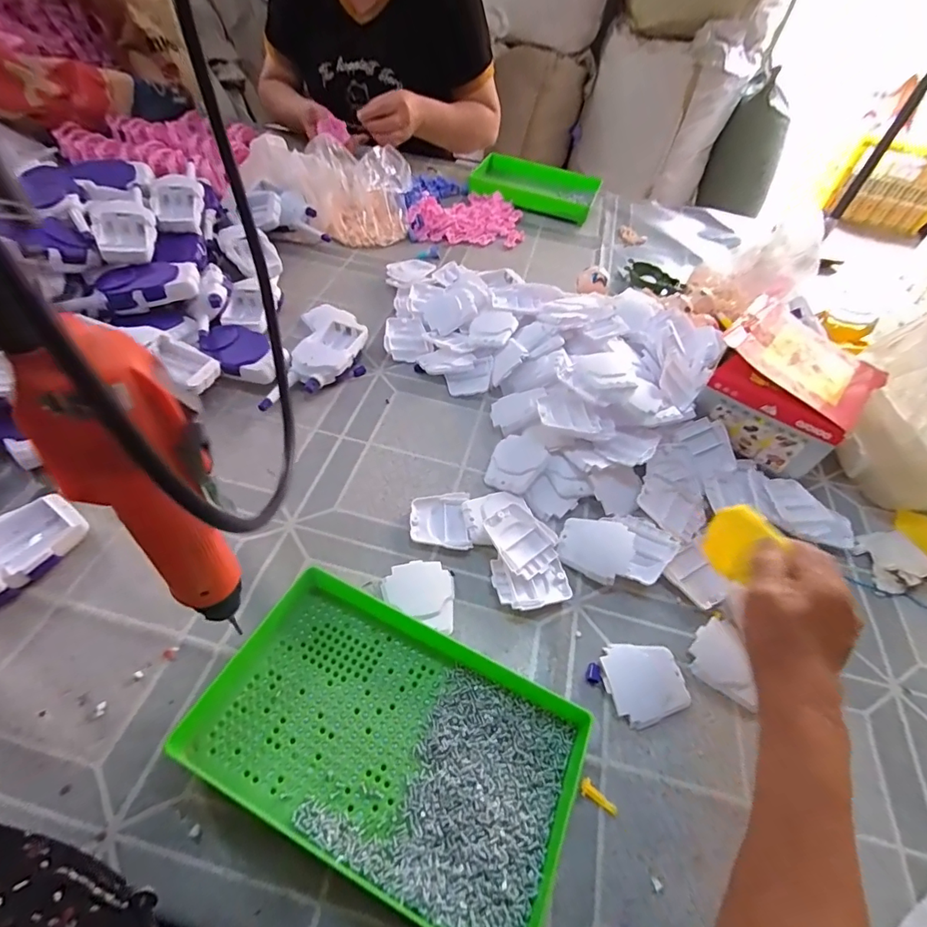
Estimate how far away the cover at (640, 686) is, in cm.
39.1
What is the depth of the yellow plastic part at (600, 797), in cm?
33.6
